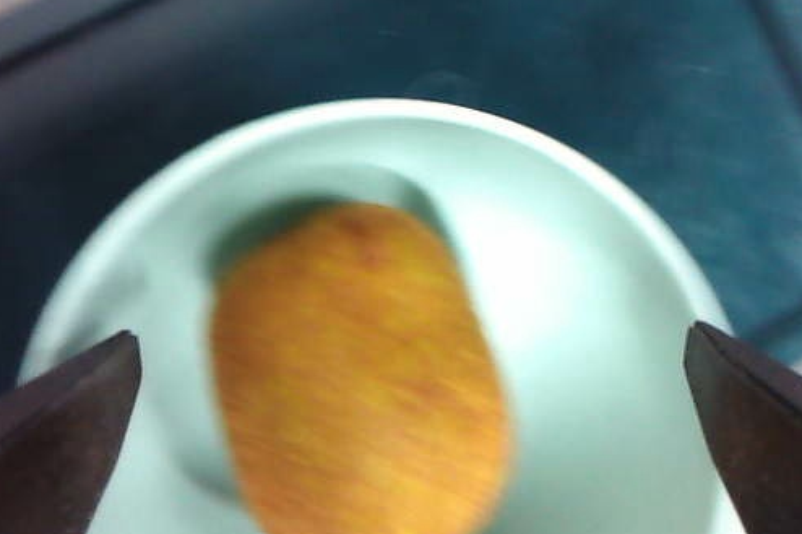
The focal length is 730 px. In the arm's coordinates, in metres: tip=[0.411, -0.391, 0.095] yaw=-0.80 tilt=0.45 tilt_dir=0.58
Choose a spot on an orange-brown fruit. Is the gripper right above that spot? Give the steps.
Orange-brown fruit: pixel (356, 380)
Going straight down, the gripper lands at: (414, 334)
Gap right in the picture ≈ -0.010 m
Gap up in the picture ≈ -0.008 m
Picture right, in the arm's axes = (cos(yaw), sin(yaw)) = (cos(-0.80), sin(-0.80)) = (0.697, -0.717)
Picture up, in the arm's axes = (-sin(yaw), cos(yaw)) = (0.717, 0.697)
Move = gap right * picture right + gap up * picture up = -0.010 * (0.697, -0.717) + (-0.008) * (0.717, 0.697) = (-0.013, 0.002) m
Target = tip + move = (0.411, -0.391) + (-0.013, 0.002) = (0.398, -0.389) m
Distance to move = sqrt((-0.013)^2 + 0.002^2) = 0.013 m
Lined up (within 0.02 m)? 0.013 < 0.02, so yes
